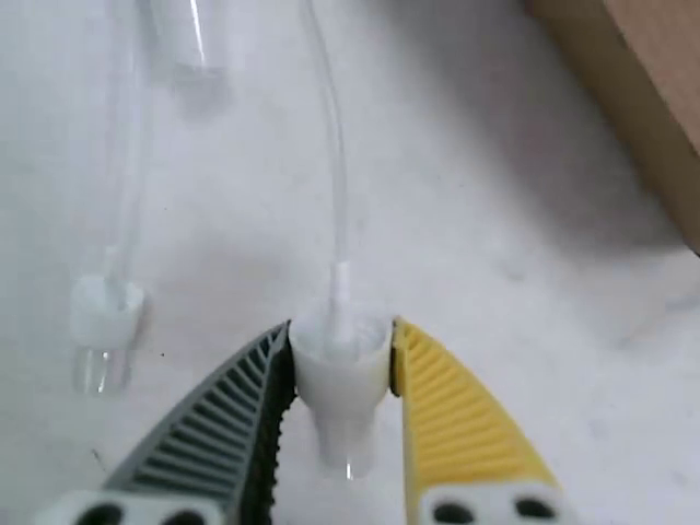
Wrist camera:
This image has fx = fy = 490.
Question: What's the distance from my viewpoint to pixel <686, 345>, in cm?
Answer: 17.4

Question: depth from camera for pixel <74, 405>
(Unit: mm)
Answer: 197

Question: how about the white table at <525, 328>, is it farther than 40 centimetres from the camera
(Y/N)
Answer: N

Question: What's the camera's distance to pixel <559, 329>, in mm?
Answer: 174

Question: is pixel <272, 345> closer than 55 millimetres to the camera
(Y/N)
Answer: N

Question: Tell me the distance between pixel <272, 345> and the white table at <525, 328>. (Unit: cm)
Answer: 9.8

